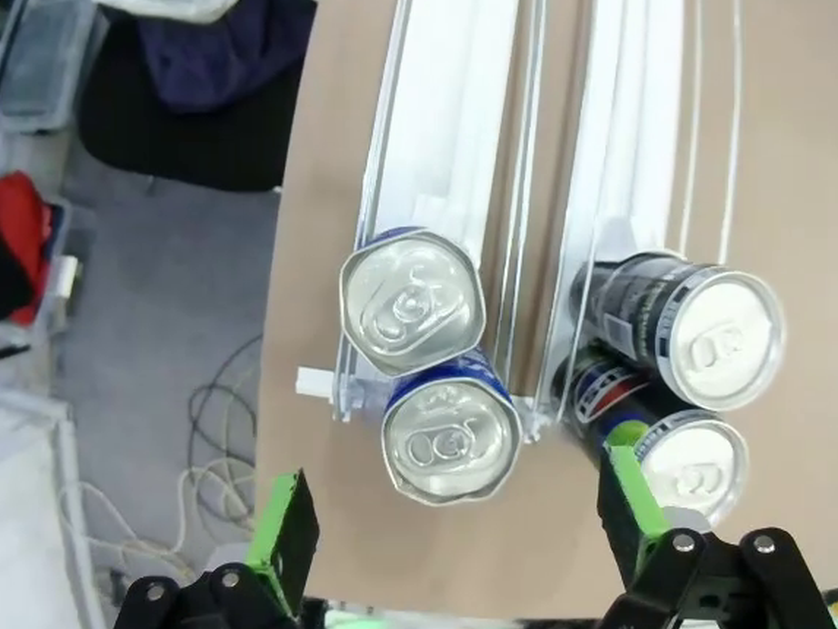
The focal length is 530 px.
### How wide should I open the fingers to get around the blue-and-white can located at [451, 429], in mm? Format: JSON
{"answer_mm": 50}

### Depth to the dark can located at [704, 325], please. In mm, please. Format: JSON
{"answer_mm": 182}

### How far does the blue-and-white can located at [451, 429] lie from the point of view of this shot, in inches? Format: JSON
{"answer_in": 7}

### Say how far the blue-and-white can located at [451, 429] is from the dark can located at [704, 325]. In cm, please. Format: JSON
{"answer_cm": 10}

